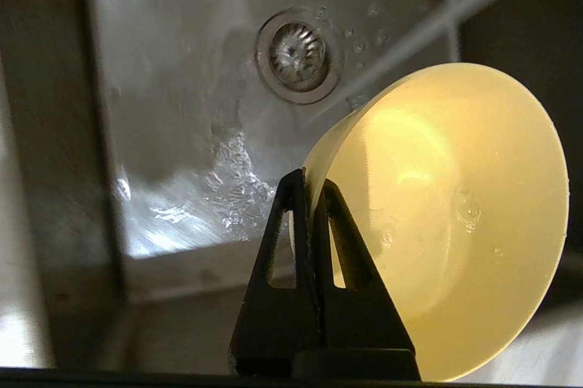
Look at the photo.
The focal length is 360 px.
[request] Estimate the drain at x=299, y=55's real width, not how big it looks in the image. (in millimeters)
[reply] 119
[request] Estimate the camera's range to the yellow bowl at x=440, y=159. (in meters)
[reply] 0.171
